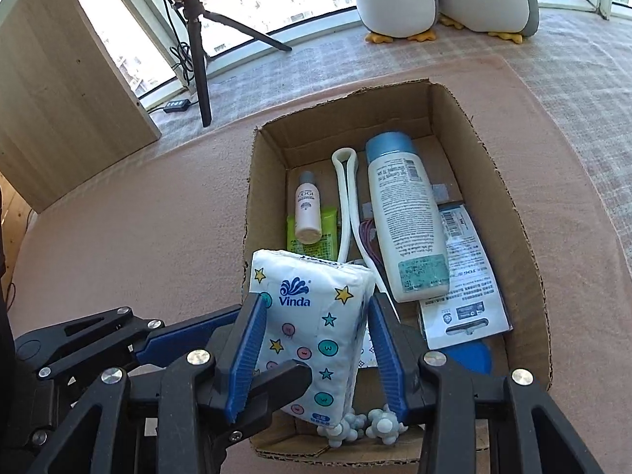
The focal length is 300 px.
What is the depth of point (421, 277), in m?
0.175
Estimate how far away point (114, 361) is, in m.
0.103
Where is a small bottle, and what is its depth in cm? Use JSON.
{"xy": [307, 196], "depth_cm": 24.4}
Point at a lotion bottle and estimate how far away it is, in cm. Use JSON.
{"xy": [410, 229], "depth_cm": 19.1}
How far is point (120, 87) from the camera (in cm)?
37.1
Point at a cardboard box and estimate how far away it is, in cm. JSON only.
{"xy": [299, 141], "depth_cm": 27.8}
